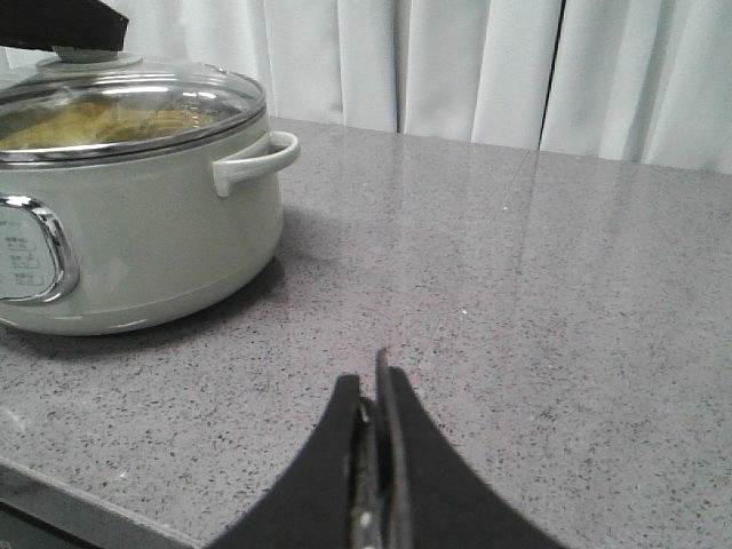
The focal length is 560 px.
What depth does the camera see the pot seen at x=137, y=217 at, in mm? Somewhere near 344 millimeters.
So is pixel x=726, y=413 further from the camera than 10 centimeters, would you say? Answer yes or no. yes
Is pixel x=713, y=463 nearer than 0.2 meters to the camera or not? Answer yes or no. no
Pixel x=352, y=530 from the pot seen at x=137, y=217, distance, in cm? They're about 31.6 centimeters apart.
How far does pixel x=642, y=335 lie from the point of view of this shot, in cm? Roughly 40.4 centimeters from the viewpoint.
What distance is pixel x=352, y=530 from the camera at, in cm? It's about 6.5 centimeters away.
